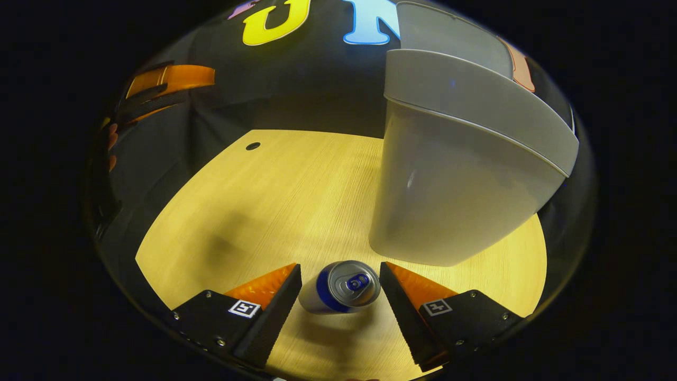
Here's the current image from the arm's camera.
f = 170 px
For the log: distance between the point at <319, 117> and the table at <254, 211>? 33.8 centimeters
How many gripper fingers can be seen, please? There are two gripper fingers.
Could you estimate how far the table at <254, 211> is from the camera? 27.0 centimeters
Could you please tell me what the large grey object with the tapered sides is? A plastic bin.
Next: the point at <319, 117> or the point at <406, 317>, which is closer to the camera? the point at <406, 317>
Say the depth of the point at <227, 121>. 48.3 centimeters
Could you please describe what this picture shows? A gripper with two orange-and-black fingers is positioned around a drink can on a light wooden table, with a grey bin standing nearby and colourful letters in the dark background.
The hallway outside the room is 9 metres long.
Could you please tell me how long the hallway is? 9 metres.
